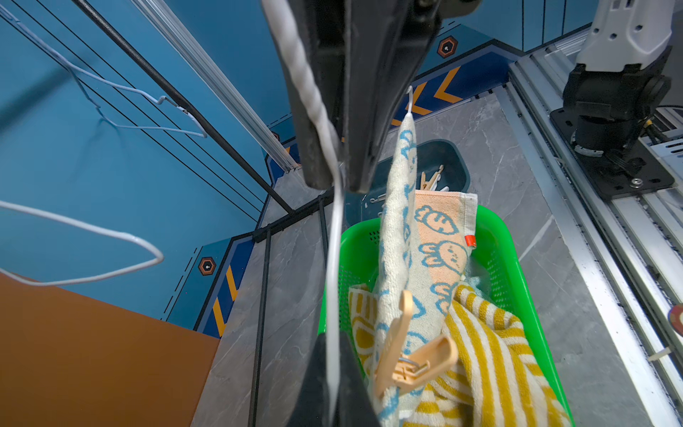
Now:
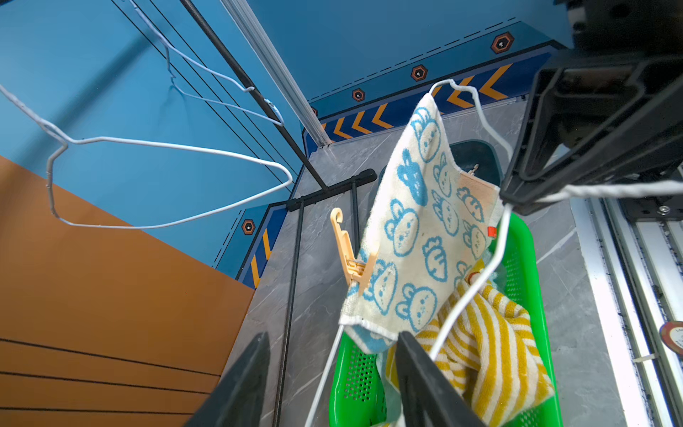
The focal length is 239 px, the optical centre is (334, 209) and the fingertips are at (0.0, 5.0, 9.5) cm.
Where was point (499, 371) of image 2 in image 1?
[498, 405]
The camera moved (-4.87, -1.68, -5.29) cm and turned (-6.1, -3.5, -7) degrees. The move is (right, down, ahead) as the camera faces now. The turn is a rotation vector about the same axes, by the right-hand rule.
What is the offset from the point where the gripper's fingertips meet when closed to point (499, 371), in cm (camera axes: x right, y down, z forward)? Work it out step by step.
Same point in image 1: (498, 405)
Lens distortion: small, but non-square pixels can throw off triangulation
Depth ~ 25.8 cm
Right of the camera ~ 17.8 cm
Down from the camera ~ 16.3 cm
Offset = (right, down, depth) - fingertips = (17.8, 16.3, 25.8) - (0.0, 5.0, 9.5) = (17.8, 11.3, 16.3) cm
Between the fingers? no
